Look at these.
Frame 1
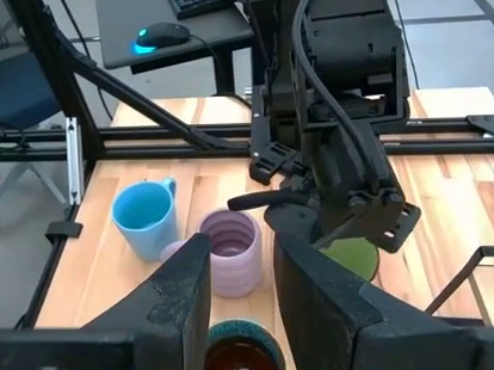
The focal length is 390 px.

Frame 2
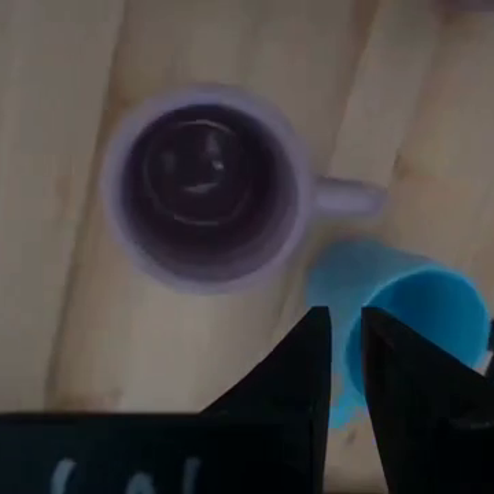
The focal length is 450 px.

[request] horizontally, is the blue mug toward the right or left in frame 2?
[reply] right
